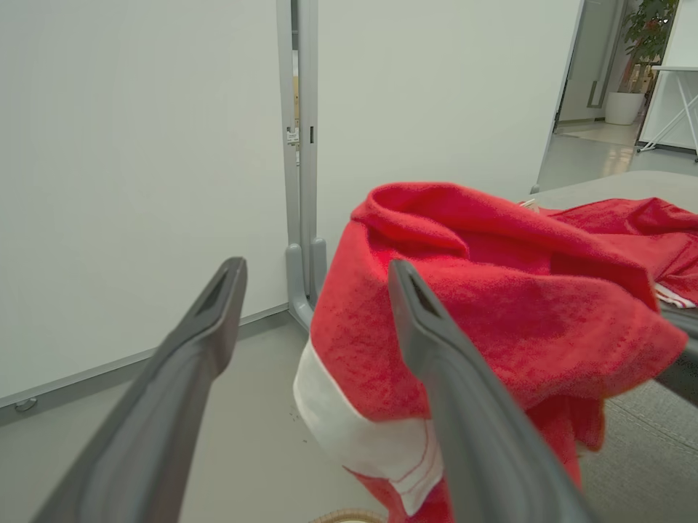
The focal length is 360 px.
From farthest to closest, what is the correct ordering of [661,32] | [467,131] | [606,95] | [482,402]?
1. [606,95]
2. [661,32]
3. [467,131]
4. [482,402]

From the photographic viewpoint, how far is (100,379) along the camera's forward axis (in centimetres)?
71.7

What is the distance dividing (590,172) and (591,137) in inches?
59.65

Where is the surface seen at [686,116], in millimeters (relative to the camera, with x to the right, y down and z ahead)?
(2840, -1221, 3123)

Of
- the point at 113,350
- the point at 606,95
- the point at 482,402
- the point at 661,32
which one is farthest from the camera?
the point at 606,95

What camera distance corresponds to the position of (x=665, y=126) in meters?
3.25

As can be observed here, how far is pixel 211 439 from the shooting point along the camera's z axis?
62.5cm

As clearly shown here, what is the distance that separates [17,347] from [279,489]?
520mm

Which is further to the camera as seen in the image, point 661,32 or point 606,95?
point 606,95

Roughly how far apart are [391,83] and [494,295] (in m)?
0.82

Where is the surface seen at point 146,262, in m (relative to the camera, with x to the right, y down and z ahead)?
(-0.385, 0.003, 0.638)

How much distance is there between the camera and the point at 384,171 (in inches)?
35.52

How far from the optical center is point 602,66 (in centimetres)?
416.2

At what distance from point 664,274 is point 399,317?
500 mm

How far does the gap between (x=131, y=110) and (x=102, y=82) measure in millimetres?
56

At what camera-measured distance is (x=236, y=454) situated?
60.7cm

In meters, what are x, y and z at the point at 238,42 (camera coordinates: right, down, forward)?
(-0.193, -0.387, 0.590)

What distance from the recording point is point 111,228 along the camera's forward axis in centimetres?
57.8

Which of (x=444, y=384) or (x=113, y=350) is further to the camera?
(x=113, y=350)

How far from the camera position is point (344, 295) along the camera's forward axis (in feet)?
0.37

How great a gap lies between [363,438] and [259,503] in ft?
1.77

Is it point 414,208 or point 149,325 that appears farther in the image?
point 149,325

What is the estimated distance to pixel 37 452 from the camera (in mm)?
562
